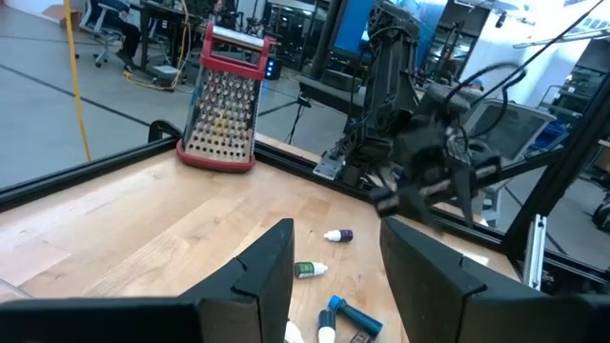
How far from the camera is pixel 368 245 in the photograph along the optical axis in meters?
0.52

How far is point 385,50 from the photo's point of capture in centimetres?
59.0

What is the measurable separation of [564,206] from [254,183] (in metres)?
5.34

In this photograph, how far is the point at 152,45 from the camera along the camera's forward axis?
14.512ft

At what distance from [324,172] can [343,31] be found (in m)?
0.57

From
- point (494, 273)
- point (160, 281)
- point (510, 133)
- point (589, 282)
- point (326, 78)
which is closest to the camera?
point (494, 273)

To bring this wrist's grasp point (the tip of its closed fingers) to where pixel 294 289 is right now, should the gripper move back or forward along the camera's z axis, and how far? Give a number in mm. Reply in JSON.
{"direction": "forward", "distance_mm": 275}

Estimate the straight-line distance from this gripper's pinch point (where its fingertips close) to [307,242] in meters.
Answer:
0.38

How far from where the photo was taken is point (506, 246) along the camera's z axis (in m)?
0.63

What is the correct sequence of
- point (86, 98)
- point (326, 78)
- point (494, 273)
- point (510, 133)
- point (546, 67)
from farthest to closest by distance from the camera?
1. point (546, 67)
2. point (86, 98)
3. point (510, 133)
4. point (326, 78)
5. point (494, 273)

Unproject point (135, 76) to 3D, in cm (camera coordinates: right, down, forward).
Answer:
(-228.1, -130.3, 407.5)

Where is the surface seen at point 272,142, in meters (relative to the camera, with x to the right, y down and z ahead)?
(-0.095, -0.087, 0.836)

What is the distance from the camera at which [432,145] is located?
15.89 inches

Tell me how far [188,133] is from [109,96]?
3438 millimetres

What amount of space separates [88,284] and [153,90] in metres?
4.20

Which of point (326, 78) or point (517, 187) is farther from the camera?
point (517, 187)

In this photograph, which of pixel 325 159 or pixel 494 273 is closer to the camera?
pixel 494 273

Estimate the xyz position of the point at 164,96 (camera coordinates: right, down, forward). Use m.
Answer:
(-1.779, -0.970, 3.823)

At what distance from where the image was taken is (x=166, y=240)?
39.8 cm

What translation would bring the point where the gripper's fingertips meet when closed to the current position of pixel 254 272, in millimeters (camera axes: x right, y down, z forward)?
(-22, 2, -42)

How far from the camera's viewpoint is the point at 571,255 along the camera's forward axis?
293.5 centimetres

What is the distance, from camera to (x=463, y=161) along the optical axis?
399 mm

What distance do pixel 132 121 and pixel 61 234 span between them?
2.95 metres

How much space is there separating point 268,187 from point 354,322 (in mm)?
323

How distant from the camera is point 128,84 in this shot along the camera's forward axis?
3.90 m

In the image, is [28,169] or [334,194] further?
[28,169]

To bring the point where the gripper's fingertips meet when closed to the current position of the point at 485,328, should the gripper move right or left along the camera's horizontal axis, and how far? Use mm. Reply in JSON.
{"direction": "right", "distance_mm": 21}
